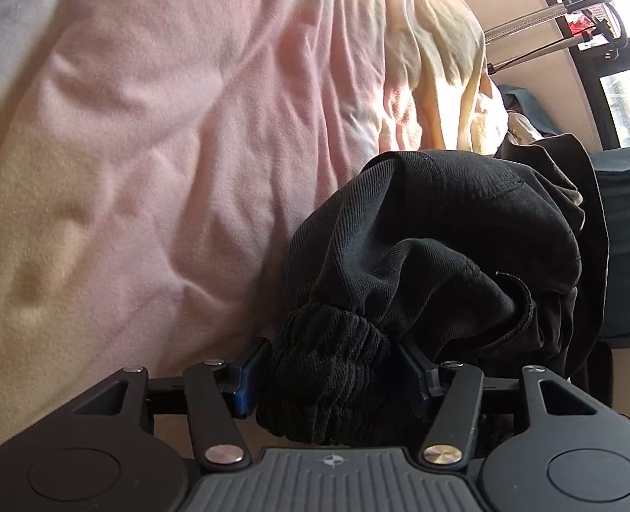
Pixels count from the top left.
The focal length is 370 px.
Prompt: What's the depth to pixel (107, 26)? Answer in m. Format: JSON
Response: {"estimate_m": 0.105}

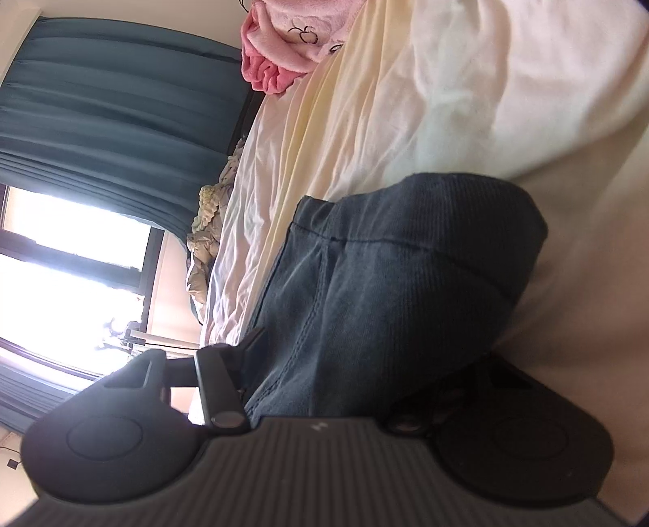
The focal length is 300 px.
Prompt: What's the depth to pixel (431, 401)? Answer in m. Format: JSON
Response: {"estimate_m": 0.064}

